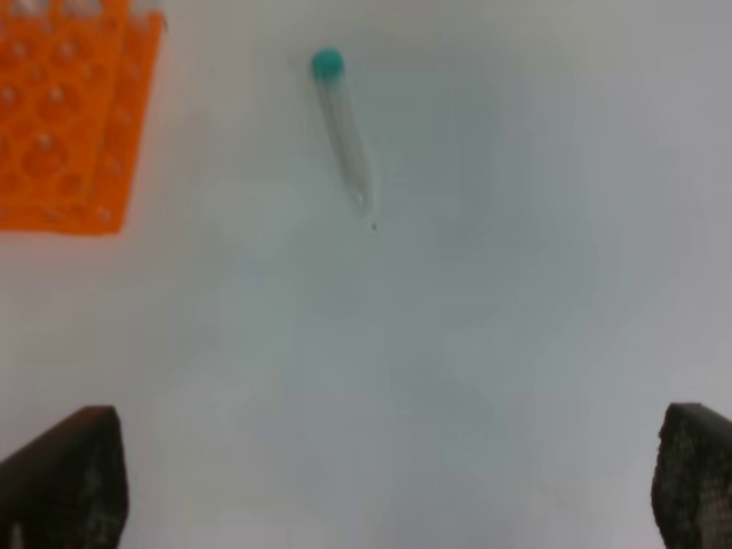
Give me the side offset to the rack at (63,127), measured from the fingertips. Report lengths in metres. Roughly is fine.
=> For the rack at (63,127): 0.18 metres to the left.
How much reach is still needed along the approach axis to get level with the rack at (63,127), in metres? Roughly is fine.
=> The rack at (63,127) is 0.31 metres ahead.
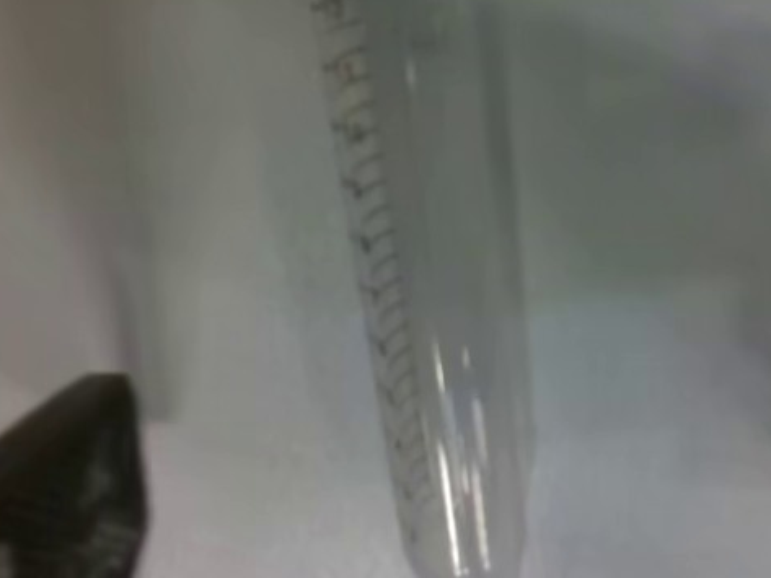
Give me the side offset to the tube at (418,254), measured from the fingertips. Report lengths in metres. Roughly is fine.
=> For the tube at (418,254): 0.01 metres to the left.
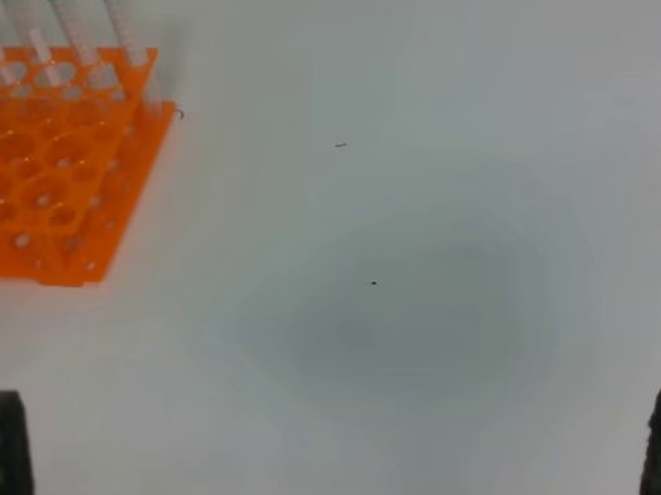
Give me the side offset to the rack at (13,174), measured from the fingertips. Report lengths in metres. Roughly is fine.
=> For the rack at (13,174): 0.18 metres to the left.
